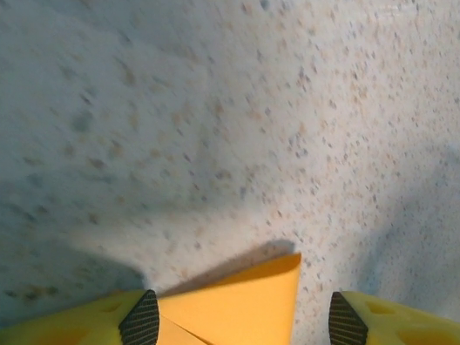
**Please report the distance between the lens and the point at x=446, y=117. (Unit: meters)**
I'd estimate 0.230 meters.

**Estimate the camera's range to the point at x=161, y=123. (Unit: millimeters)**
86 millimeters.

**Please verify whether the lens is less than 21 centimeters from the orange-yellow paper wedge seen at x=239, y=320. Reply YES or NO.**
YES.

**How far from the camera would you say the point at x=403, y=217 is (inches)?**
Close to 8.5 inches.

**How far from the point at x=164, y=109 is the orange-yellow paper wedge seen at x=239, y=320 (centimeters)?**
Looks like 7.8 centimeters.

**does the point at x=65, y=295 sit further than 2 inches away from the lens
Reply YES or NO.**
YES.

